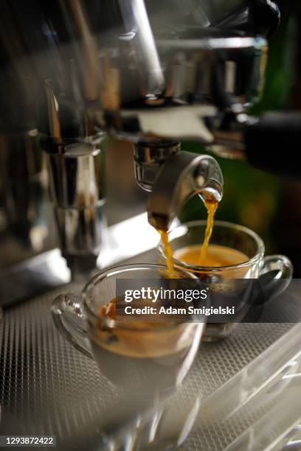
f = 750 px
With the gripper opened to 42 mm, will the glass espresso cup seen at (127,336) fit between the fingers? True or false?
False.

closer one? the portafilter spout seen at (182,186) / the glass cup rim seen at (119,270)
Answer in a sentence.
Of the portafilter spout seen at (182,186) and the glass cup rim seen at (119,270), the shallower in depth is the portafilter spout.

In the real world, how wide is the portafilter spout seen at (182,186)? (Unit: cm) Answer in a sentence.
The span of the portafilter spout seen at (182,186) from edge to edge is 4.2 cm.

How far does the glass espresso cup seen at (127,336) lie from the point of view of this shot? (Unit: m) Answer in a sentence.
Seen from the camera, the glass espresso cup seen at (127,336) lies at a depth of 0.384 m.

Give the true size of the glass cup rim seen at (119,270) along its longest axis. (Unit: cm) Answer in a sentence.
The estimate for the length of the glass cup rim seen at (119,270) is 6.6 cm.

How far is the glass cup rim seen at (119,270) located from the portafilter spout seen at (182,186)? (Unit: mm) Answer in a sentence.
The distance of the glass cup rim seen at (119,270) from the portafilter spout seen at (182,186) is about 88 mm.

